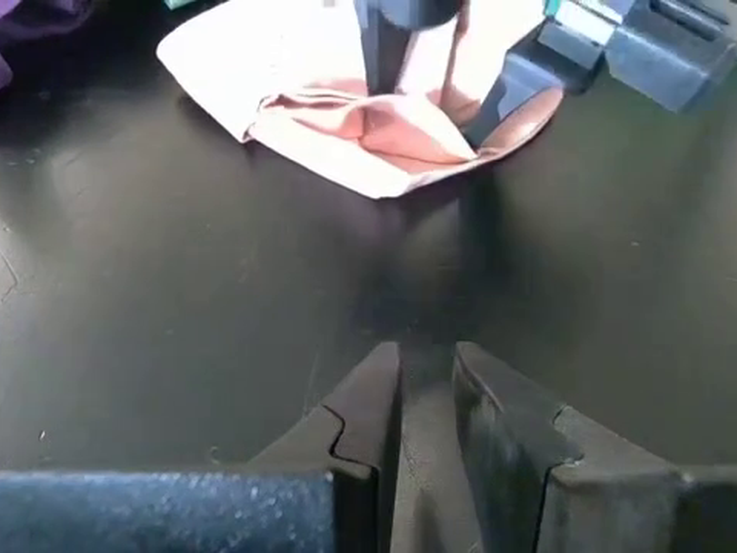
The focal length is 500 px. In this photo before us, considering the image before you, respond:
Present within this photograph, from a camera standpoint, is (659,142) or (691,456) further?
(659,142)

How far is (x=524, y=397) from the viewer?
0.249 ft

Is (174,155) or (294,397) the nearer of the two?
(294,397)

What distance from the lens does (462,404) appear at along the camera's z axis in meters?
0.093

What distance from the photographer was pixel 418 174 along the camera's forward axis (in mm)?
203

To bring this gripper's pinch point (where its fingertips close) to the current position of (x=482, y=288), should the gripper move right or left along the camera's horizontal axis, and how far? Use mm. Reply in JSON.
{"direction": "right", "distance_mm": 28}

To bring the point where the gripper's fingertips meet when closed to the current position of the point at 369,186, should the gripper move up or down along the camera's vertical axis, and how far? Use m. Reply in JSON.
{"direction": "up", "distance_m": 0.056}

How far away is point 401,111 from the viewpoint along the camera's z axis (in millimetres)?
205

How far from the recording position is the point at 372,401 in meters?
0.075

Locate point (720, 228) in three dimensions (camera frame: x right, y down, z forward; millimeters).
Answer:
(147, -20, 200)

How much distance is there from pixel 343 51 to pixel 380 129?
0.047 m

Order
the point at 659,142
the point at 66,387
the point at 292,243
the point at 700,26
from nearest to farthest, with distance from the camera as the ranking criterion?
1. the point at 700,26
2. the point at 66,387
3. the point at 292,243
4. the point at 659,142

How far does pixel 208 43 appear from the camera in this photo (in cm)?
24.5

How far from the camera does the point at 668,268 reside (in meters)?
0.188

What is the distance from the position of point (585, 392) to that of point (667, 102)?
0.091 m

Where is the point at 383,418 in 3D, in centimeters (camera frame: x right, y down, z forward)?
(0.2, 2.0, 6.9)

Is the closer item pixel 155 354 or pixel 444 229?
pixel 155 354

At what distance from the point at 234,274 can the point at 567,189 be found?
145 mm

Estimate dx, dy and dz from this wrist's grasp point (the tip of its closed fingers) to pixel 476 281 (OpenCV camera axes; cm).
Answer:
(2.6, -1.8, 7.5)

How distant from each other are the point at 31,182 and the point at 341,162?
133 millimetres

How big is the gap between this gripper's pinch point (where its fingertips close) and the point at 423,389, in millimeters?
51

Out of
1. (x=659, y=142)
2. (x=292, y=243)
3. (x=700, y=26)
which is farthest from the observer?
(x=659, y=142)

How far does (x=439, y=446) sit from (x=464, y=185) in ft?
0.380

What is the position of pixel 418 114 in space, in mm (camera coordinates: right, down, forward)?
(21, -67, 205)

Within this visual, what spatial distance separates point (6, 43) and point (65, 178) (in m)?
0.117

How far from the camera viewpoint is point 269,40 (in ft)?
0.783

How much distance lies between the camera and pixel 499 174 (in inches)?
8.68
